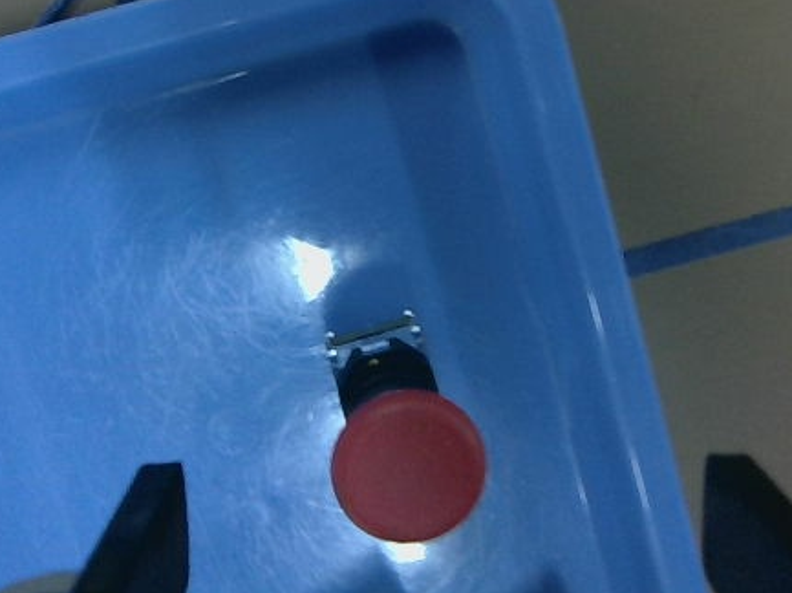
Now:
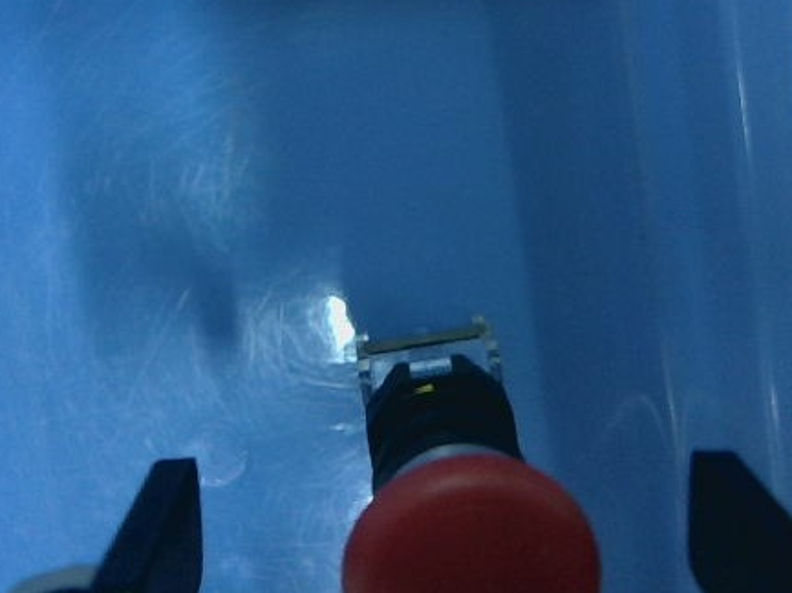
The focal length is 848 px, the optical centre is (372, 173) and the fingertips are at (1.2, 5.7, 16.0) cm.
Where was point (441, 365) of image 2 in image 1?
[383, 345]
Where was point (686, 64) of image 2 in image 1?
[518, 126]
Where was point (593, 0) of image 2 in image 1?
[457, 84]
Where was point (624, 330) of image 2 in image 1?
[507, 308]
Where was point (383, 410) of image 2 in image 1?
[347, 381]
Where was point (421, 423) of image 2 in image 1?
[372, 384]
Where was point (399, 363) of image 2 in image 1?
[355, 348]
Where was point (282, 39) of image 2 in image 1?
[251, 135]
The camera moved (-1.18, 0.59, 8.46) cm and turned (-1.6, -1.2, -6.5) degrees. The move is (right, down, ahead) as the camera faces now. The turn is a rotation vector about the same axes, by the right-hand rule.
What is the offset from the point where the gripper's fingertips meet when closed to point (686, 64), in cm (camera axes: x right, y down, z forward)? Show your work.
Same point in image 1: (518, 126)
Lens distortion: small
Without the rotation = (518, 126) rotated by (1.6, 1.2, 6.5) degrees = (542, 120)
Disparity in x = 542 - 686 = -144 px
Pixels from centre = 542 - 372 = 170 px
Depth = (focal length * move right - pixels from centre * move ahead) / disparity = (848 * (-1.18) - 170 * 8.46) / (-144) = (-1000.64 - 1438.2) / (-144) = -2438.84 / (-144) = 16.9 cm
Right of the camera = (x - centre x) * depth / focal length = (686 - 372) * 16.9 / 848 = 6.3 cm
Down from the camera = (y - centre y) * depth / focal length = (64 - 173) * 16.9 / 848 = -2.2 cm
Offset = (right, down, depth) - fingertips = (6.3, -2.2, 16.9) - (1.2, 5.7, 16.0) = (5.1, -7.9, 0.9) cm
Between the fingers? no
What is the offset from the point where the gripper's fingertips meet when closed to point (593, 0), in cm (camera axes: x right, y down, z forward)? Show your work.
Same point in image 1: (457, 84)
Lens distortion: small
Without the rotation = (457, 84) rotated by (1.6, 1.2, 6.5) degrees = (486, 71)
Disparity in x = 486 - 593 = -107 px
Pixels from centre = 486 - 372 = 114 px
Depth = (focal length * move right - pixels from centre * move ahead) / disparity = (848 * (-1.18) - 114 * 8.46) / (-107) = (-1000.64 - 964.44) / (-107) = -1965.08 / (-107) = 18.4 cm
Right of the camera = (x - centre x) * depth / focal length = (593 - 372) * 18.4 / 848 = 4.8 cm
Down from the camera = (y - centre y) * depth / focal length = (0 - 173) * 18.4 / 848 = -3.8 cm
Offset = (right, down, depth) - fingertips = (4.8, -3.8, 18.4) - (1.2, 5.7, 16.0) = (3.6, -9.5, 2.4) cm
Between the fingers? no
